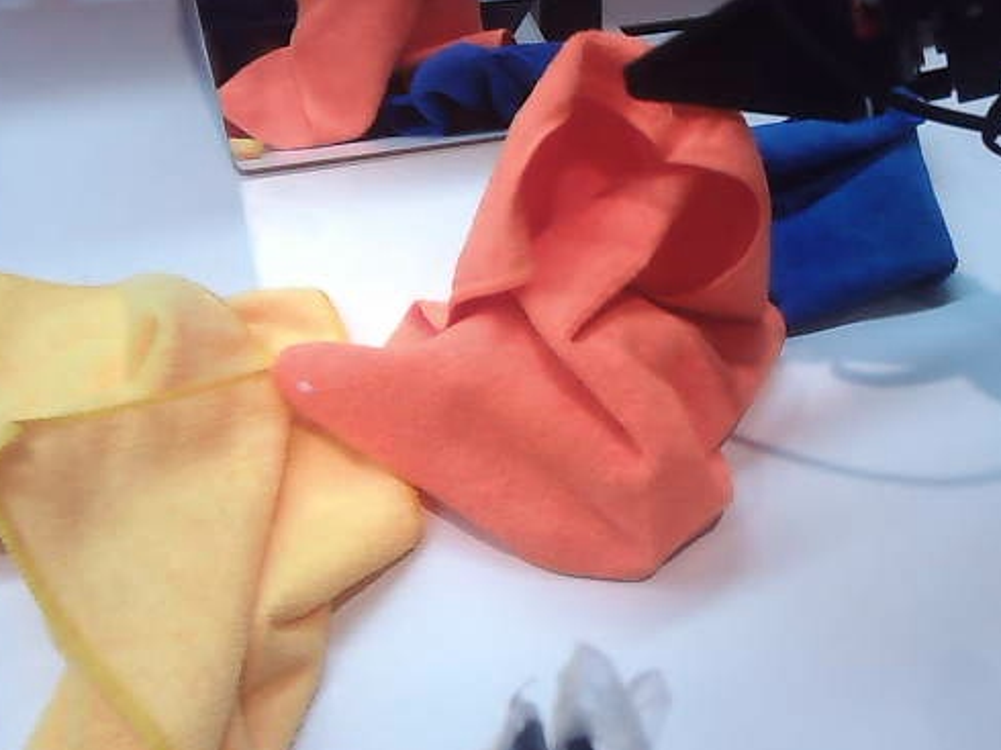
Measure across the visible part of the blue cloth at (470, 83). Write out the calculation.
Real span ≈ 4.2 cm
Edge pixels: (470, 45), (470, 129)
Apparent span = 129 - 45 = 84 px
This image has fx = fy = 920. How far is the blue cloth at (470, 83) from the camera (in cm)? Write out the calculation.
Depth = focal length * real span / apparent span = 920 * 4.2 / 84 = 46.0 cm
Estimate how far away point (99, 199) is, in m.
0.433
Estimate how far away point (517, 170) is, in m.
0.319
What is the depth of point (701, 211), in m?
0.354
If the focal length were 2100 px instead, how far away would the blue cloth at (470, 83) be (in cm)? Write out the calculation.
Depth = focal length * real span / apparent span = 2100 * 4.2 / 84 = 105.0 cm
